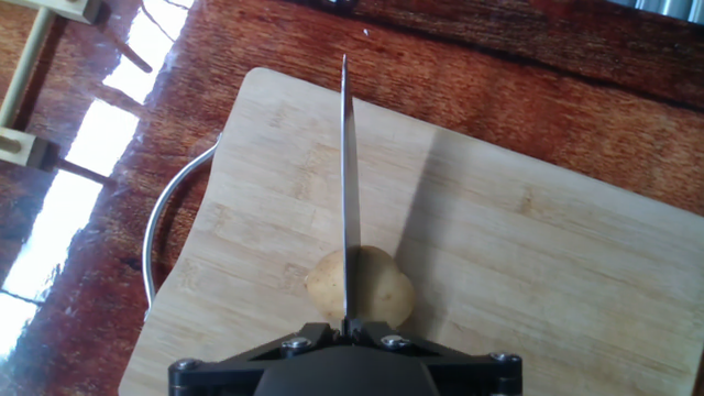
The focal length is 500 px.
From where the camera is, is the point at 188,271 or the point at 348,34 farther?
the point at 348,34

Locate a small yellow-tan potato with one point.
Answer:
(360,287)

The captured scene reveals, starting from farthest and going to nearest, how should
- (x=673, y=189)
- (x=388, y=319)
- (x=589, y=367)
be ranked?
(x=673, y=189)
(x=589, y=367)
(x=388, y=319)

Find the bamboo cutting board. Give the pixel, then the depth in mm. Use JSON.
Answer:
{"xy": [528, 242], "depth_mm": 320}

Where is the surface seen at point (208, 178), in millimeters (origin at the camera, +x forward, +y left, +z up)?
(345, 102, 10)

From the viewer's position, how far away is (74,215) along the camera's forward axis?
0.343 m

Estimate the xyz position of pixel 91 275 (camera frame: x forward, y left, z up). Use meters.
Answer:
(0.337, 0.178, -0.055)

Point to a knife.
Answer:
(347, 175)

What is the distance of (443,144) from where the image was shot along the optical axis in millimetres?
330

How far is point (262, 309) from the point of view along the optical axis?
31.6 centimetres

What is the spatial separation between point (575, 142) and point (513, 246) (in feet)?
0.302

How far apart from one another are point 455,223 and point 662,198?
5.80 inches

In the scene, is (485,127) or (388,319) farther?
(485,127)

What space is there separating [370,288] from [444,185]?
9.4cm

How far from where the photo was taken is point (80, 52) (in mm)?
361

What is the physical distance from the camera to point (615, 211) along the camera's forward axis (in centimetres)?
32.2

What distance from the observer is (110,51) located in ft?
1.183

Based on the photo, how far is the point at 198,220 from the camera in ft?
1.064

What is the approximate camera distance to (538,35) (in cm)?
35.9

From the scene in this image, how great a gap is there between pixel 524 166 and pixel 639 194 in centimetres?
8.7
